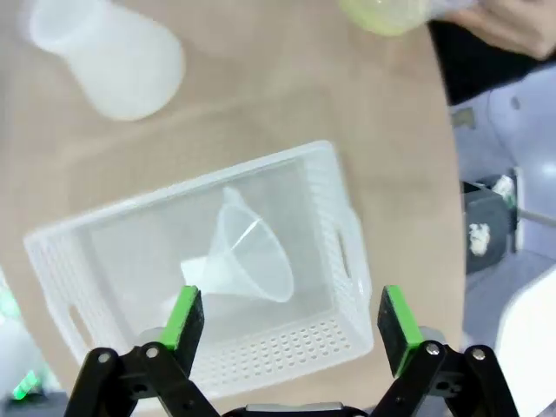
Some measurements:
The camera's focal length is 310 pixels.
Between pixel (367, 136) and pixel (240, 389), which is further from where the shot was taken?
Pixel (367, 136)
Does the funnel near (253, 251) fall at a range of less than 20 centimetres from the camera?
No
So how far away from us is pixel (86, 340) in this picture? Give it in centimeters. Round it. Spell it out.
Thirty-two centimetres
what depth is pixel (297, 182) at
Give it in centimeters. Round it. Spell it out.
Thirty-two centimetres
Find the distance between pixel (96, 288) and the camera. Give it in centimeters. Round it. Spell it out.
Thirty-one centimetres
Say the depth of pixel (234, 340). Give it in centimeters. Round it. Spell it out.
Thirty-five centimetres
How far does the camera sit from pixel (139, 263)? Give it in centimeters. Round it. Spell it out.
Thirty-one centimetres
